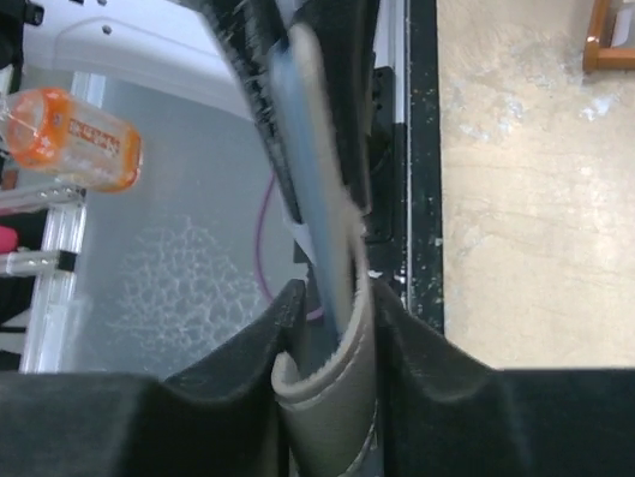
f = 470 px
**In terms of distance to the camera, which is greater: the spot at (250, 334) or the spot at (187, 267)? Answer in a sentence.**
From the camera's viewpoint, the farther of the spot at (250, 334) and the spot at (187, 267) is the spot at (187, 267).

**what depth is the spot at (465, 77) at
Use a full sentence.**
The camera's distance to the spot at (465, 77) comes out to 486 mm.

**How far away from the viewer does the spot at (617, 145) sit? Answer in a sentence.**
Along the camera's viewing axis, the spot at (617, 145) is 400 mm out.

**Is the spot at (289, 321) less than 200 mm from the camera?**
yes

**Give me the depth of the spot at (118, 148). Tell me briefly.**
The depth of the spot at (118, 148) is 647 mm.

